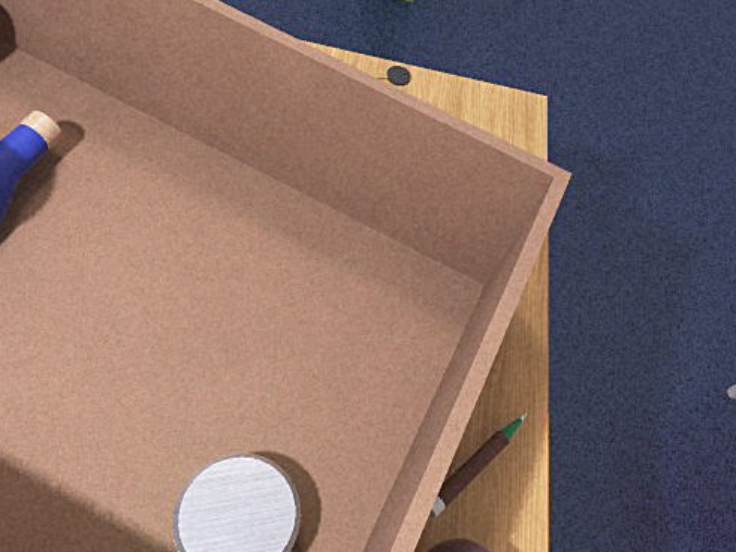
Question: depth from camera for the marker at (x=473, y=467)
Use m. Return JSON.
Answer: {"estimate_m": 0.530}

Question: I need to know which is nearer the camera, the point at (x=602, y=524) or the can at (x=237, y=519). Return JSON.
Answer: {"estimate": "can at (x=237, y=519)"}

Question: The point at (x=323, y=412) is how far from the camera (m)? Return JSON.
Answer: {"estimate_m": 0.545}

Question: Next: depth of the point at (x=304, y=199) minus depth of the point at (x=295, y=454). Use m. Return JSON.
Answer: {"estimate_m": 0.113}

